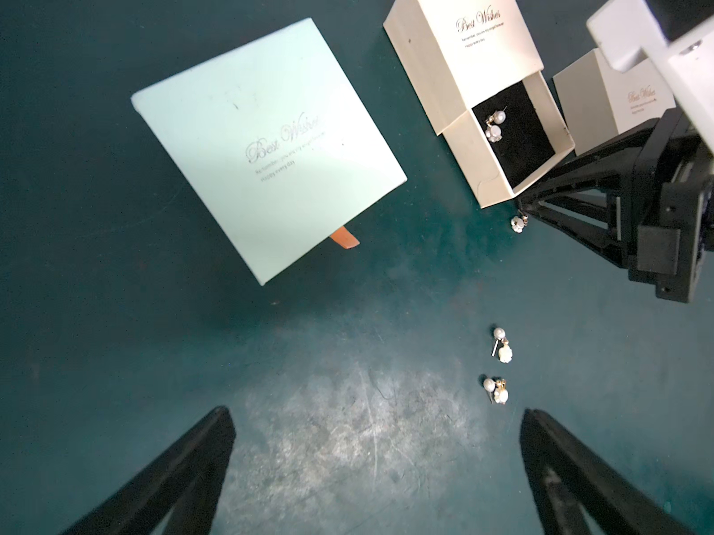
Question: What's the range from the camera to the surface at <150, 19>? (Unit: cm)
Answer: 16.0 cm

Question: At what distance from the camera does the mat seen at <93, 370> appear? (Unit: cm)
Answer: 14.7 cm

Question: How far does the surface at <244, 510> sit from the surface at <92, 49>? (Unit: cm)
Answer: 22.7 cm

Question: Is the surface at <245, 66> farther from the camera than the surface at <484, 187>, or is it the other way around?
Answer: the surface at <484, 187>

Question: Need to know the nearer one: the surface at <494, 165> or the loose earring seen at <519, 223>.
Answer: the surface at <494, 165>

Question: Depth estimate for the surface at <244, 510>, please. (Unit: cm)
Answer: 16.1 cm

